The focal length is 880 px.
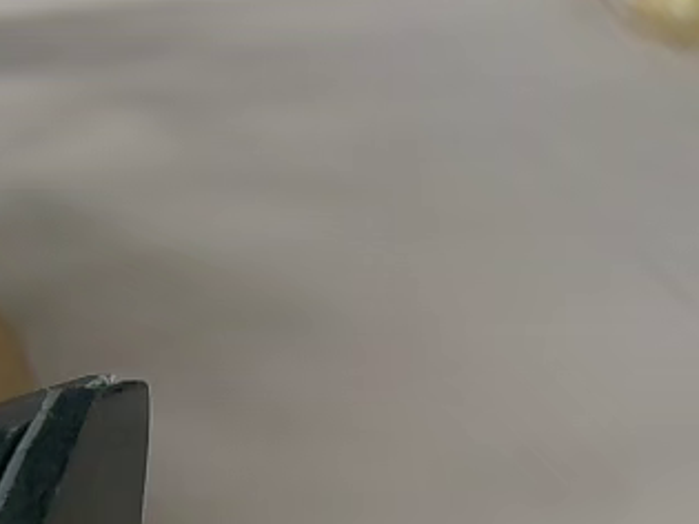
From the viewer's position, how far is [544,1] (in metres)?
0.550

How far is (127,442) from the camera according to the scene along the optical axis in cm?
8.9

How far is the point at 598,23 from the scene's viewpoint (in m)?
0.530

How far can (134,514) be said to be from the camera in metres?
0.089
